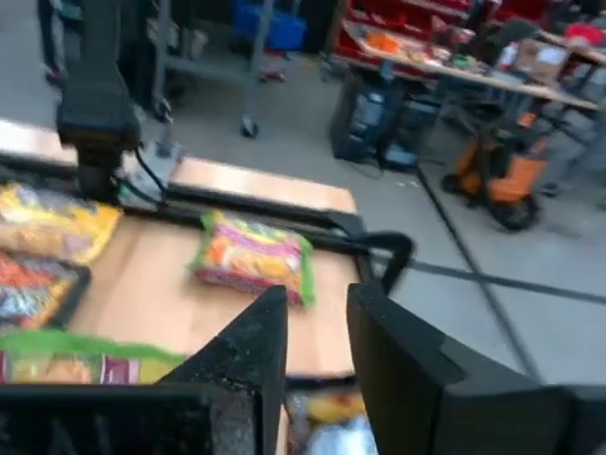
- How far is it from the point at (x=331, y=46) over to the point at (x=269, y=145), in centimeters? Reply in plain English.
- Straight-line distance, the point at (x=331, y=46) to the point at (x=269, y=145): 199.2 cm.
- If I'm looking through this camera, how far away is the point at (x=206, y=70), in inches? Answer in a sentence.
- From the viewpoint of this photo, the point at (x=206, y=70) is 101.6 in away.
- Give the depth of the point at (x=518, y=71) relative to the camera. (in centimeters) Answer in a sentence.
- Measured from the camera, the point at (x=518, y=71) is 306.8 cm away.
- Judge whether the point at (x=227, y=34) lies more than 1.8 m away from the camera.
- Yes
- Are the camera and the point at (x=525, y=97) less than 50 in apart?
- No
